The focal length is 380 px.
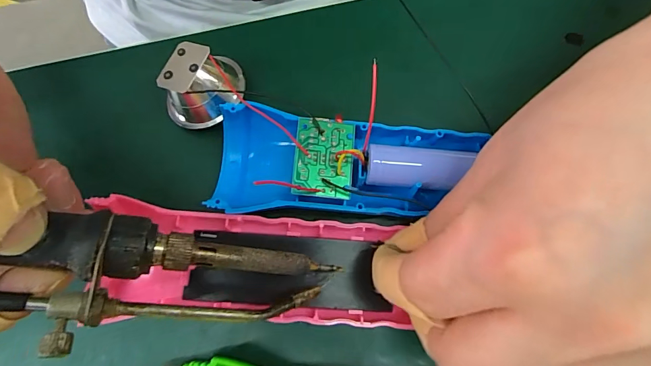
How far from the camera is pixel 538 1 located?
21.7cm

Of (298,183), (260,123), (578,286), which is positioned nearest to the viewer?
(578,286)

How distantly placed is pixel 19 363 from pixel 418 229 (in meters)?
0.185

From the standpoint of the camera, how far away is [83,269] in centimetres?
11.3

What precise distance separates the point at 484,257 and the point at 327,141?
93 millimetres

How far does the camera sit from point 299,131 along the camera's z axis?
0.172m

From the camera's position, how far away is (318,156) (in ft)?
0.560

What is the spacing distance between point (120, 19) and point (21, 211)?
0.240 metres

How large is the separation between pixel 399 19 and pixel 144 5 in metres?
0.184

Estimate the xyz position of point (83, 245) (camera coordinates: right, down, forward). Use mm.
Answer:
(-71, 18, 114)

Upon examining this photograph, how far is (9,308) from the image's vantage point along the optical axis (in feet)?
0.371

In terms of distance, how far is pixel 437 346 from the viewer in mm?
125

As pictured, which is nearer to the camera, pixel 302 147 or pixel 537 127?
pixel 537 127

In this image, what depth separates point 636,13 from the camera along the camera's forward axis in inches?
8.26

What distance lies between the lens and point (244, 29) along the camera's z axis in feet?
0.707

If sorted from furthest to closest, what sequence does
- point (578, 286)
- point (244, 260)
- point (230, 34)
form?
point (230, 34) > point (244, 260) > point (578, 286)

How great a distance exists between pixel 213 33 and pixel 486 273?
0.189 m

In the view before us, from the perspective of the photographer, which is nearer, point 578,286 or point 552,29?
point 578,286

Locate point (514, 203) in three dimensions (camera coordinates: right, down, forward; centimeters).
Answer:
(4.5, 0.5, 9.3)

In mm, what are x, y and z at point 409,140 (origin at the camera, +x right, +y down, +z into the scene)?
(41, -21, 187)

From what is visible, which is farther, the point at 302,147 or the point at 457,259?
the point at 302,147

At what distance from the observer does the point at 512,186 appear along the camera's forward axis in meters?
0.097
